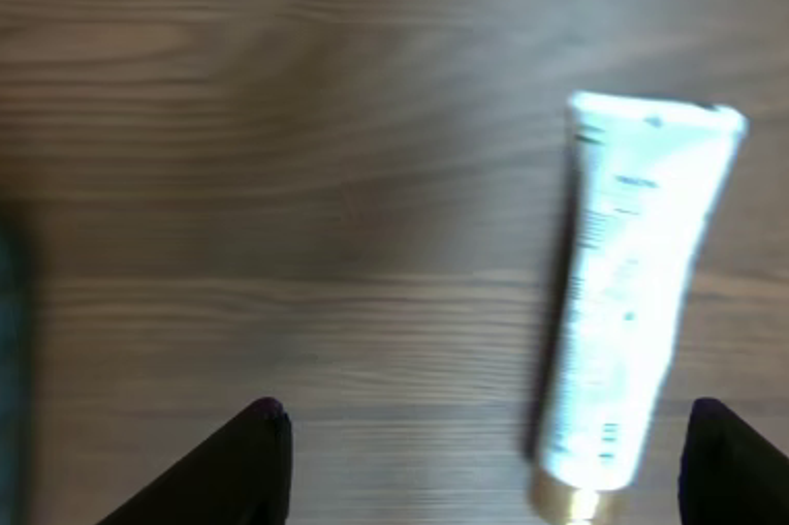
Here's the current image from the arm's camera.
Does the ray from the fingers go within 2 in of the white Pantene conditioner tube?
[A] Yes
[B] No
[B]
